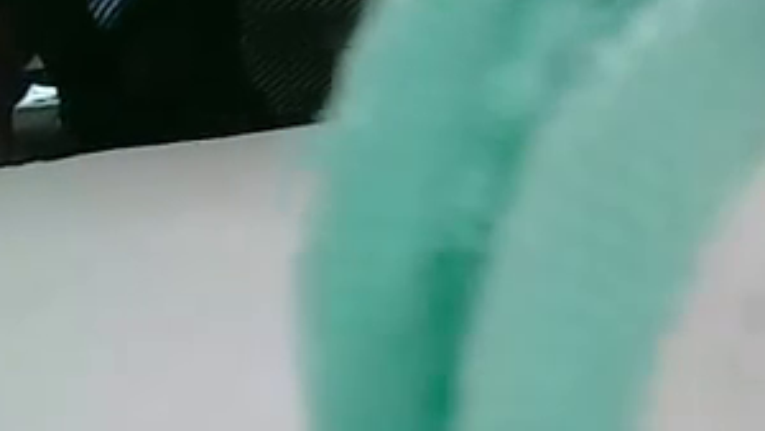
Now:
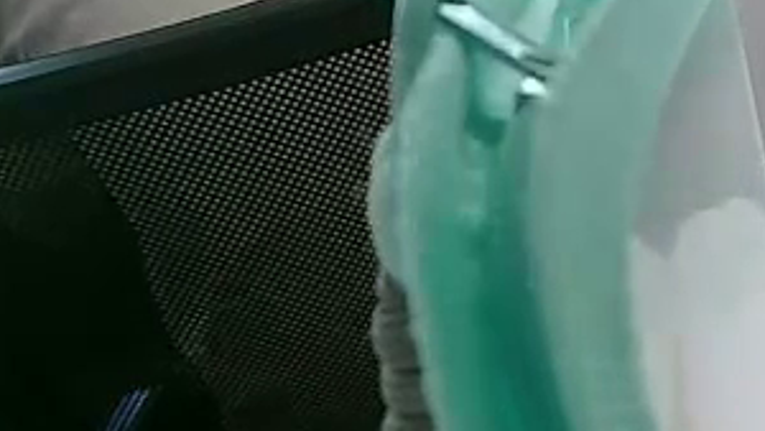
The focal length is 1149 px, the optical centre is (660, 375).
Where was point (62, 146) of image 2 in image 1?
out of view
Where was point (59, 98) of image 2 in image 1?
out of view
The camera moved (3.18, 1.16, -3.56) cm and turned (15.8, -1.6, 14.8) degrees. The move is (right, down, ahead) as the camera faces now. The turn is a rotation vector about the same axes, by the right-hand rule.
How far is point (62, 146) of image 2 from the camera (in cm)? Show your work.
Match in image 1: out of view, so can't triangulate
Estimated depth ≈ 51.2 cm
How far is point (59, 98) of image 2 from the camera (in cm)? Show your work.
Match in image 1: out of view, so can't triangulate
Estimated depth ≈ 49.3 cm
